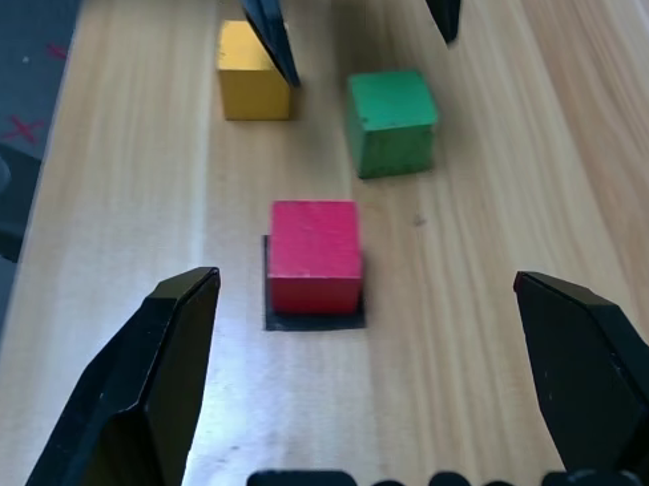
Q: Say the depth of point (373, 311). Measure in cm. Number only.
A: 25.9
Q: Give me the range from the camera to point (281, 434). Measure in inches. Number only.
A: 9.0
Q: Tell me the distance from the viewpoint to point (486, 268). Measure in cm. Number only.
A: 26.8
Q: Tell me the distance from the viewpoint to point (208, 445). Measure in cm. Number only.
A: 22.4
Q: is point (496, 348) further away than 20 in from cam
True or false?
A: false
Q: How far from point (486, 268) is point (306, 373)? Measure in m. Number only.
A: 0.106
